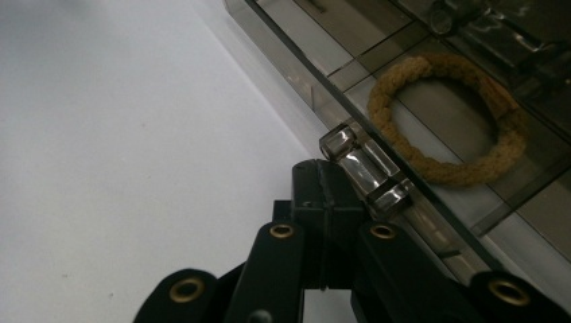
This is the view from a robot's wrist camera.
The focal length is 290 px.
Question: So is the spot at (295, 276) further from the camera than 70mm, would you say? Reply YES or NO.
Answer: NO

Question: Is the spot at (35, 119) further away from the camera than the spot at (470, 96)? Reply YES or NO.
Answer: YES

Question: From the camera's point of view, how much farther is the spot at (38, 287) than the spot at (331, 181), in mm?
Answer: 38

